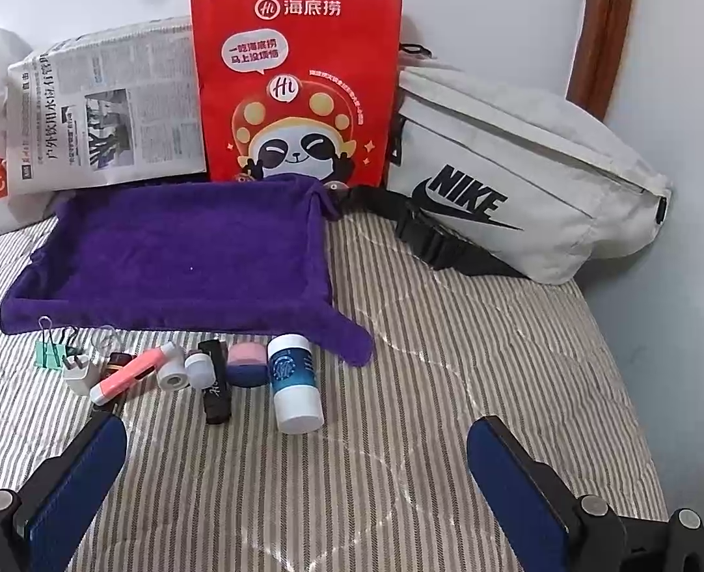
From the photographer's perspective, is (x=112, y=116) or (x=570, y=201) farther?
(x=112, y=116)

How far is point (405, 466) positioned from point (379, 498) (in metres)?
0.034

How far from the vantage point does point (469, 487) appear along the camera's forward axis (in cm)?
27.8

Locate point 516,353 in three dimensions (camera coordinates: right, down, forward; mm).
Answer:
(168, 65, 376)

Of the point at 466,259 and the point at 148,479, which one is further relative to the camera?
the point at 466,259

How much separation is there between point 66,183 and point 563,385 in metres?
0.609

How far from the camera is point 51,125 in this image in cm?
37.3

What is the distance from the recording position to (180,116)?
1.400 ft

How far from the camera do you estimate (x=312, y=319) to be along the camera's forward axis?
34.5cm

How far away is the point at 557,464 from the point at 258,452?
0.842 feet

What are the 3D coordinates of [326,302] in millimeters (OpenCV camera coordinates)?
(-22, 15, 351)

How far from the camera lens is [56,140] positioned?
380 mm

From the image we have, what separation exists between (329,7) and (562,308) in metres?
0.424

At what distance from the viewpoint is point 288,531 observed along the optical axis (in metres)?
0.241

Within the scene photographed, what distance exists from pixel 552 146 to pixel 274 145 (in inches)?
12.42

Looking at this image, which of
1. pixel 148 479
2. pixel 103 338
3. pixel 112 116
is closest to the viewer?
pixel 148 479

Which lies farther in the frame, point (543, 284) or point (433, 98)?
point (543, 284)

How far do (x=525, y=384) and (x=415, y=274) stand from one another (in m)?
0.170

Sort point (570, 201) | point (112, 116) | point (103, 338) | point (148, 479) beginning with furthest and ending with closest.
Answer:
1. point (112, 116)
2. point (570, 201)
3. point (103, 338)
4. point (148, 479)

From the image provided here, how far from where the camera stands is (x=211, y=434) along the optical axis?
0.288 metres

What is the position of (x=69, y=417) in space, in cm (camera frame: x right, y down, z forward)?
(-24.5, 11.6, 27.4)

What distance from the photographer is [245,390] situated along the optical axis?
1.054 ft

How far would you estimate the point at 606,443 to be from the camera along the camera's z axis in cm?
31.0
